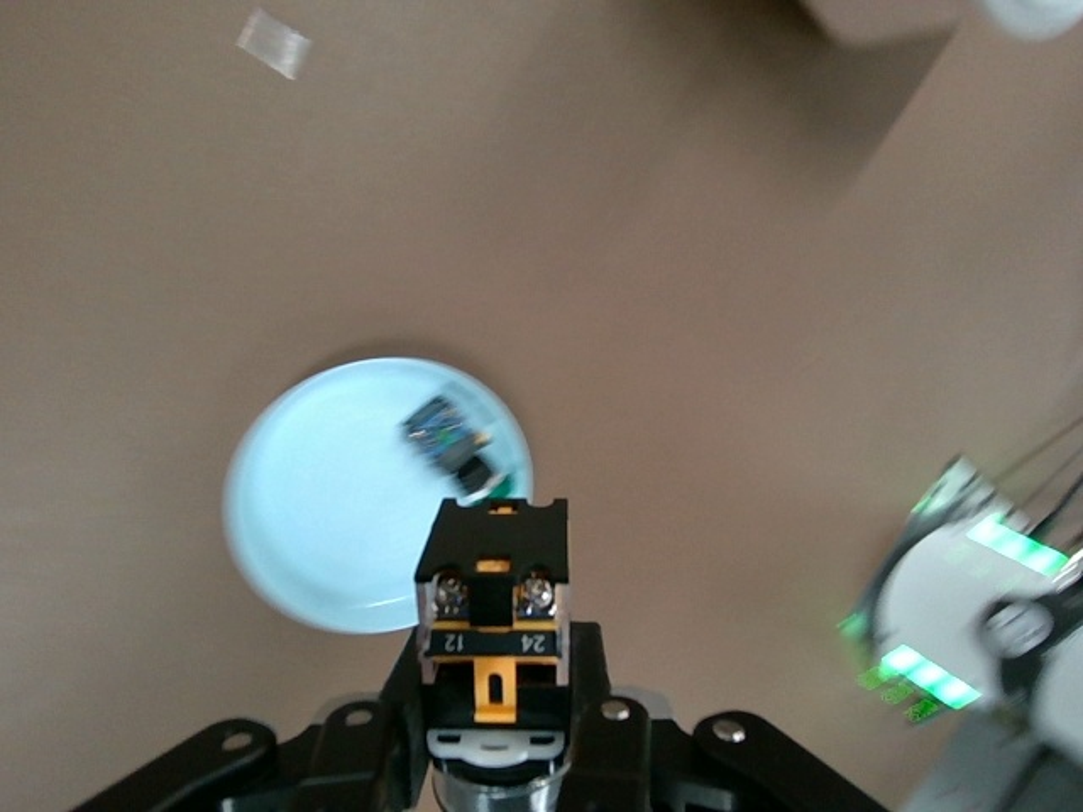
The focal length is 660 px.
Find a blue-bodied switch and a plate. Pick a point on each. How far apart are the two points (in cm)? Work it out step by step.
Blue-bodied switch: at (454, 437), depth ≈ 41.1 cm
Plate: at (313, 510), depth ≈ 41.8 cm
Gap in the image plane ≈ 10.2 cm
Depth gap = 41.8 − 41.1 = 0.7 cm
Straight-line distance = √(gap in the image plane² + depth gap²) = √(10.2² + 0.7²) = 10.2 cm
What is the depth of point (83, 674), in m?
0.40
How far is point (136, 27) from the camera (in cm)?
32.9
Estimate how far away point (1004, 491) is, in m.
0.67
